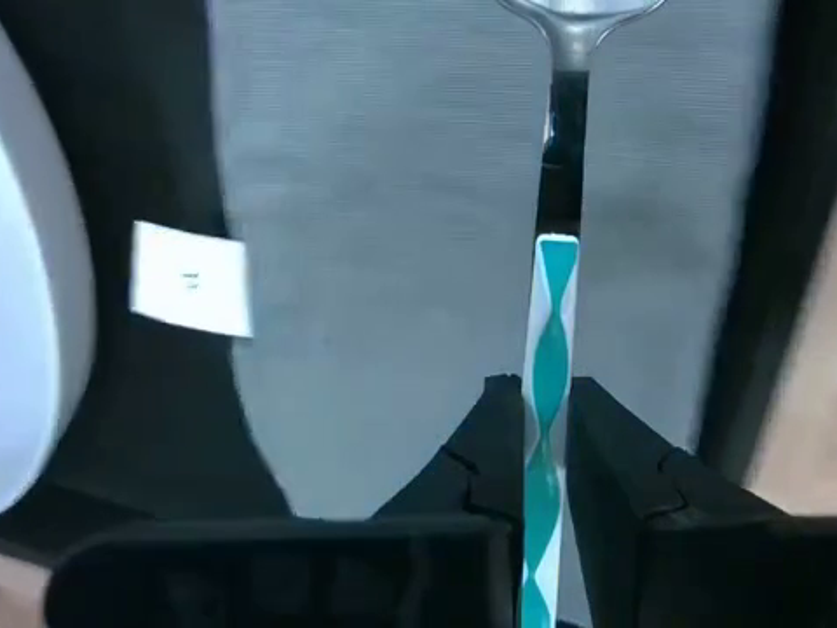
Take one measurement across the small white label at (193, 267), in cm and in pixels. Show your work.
True size ~ 2.6 cm
Opposite edges: (181, 327), (201, 235)
Apparent size = sqrt((201 - 181)**2 + (327 - 235)**2) = 94 px
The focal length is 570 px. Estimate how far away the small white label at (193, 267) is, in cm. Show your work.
Distance from the camera = focal length * true size / apparent size = 570 * 2.6 / 94 = 15.8 cm
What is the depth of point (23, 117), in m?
0.148
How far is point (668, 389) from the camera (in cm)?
13.8
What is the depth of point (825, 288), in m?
0.135
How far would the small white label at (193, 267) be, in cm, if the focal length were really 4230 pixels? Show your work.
Distance from the camera = focal length * true size / apparent size = 4230 * 2.6 / 94 = 117.0 cm
